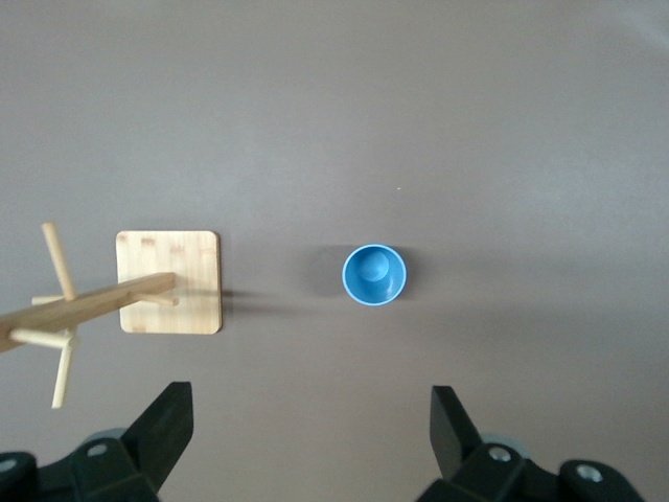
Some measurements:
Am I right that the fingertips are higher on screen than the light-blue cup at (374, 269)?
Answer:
No.
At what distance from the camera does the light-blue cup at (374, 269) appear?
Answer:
The depth of the light-blue cup at (374, 269) is 60.7 cm.
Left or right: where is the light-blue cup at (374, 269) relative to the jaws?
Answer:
The side of the gripper that the light-blue cup at (374, 269) is on is the right.
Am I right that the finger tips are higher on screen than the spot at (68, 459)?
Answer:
Yes.
